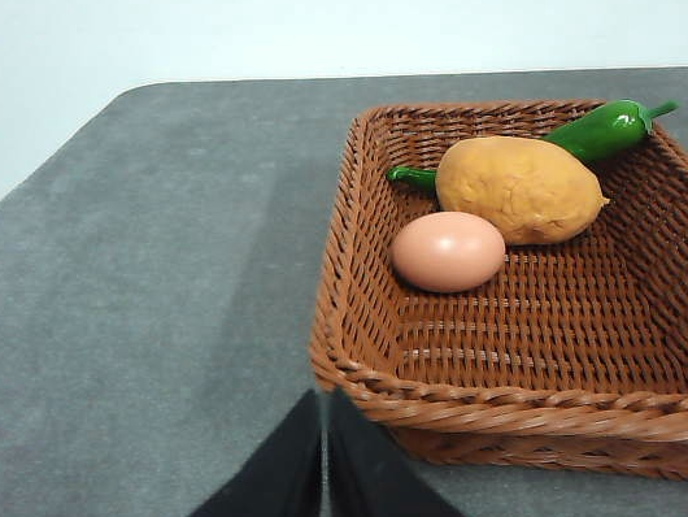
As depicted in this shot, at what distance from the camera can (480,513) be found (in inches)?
8.92

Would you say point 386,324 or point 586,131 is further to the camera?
point 586,131

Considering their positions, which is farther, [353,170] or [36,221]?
[36,221]

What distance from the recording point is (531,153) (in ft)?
1.087

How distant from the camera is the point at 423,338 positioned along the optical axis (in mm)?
293

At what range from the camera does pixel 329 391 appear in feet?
0.663

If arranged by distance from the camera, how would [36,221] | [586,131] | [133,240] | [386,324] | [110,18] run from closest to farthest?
[386,324] → [586,131] → [133,240] → [36,221] → [110,18]

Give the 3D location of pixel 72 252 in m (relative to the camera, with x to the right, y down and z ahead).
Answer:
(-0.181, -0.004, 0.389)

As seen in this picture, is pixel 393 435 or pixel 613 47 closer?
pixel 393 435

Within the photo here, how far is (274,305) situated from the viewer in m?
0.336

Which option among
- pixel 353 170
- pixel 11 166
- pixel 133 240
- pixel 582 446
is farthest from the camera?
pixel 11 166

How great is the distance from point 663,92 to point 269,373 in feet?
1.769

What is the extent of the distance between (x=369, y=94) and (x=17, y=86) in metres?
0.427

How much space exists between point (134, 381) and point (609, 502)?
21.6cm

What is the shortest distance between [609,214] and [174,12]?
0.522 metres

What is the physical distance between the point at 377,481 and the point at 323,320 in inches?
5.66

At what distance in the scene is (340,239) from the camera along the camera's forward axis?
277mm

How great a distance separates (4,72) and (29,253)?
42.7 centimetres

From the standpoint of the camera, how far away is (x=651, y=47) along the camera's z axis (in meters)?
0.693

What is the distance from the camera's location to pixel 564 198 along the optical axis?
1.054ft

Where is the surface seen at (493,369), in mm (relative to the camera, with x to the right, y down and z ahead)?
(69, 52, 276)

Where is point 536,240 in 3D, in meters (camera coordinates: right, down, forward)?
(0.109, -0.010, 0.339)

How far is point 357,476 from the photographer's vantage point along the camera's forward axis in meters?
0.087
